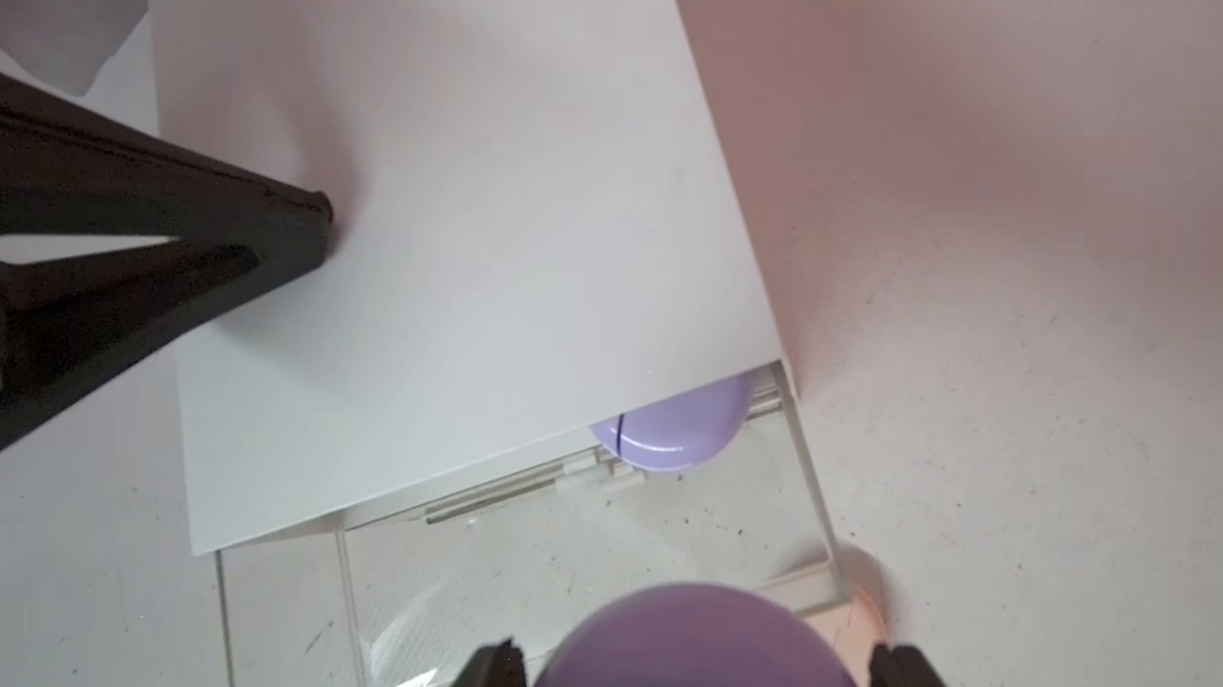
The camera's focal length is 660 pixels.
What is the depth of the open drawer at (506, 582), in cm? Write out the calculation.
Real size ~ 28.6 cm
Opposite edges: (228, 670), (815, 485)
Size in the image = sqrt((815 - 228)**2 + (670 - 485)**2) = 615 px
Depth = focal length * real size / size in the image = 660 * 28.6 / 615 = 30.7 cm
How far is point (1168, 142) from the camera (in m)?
0.292
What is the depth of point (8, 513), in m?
0.341
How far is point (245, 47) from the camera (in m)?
0.196
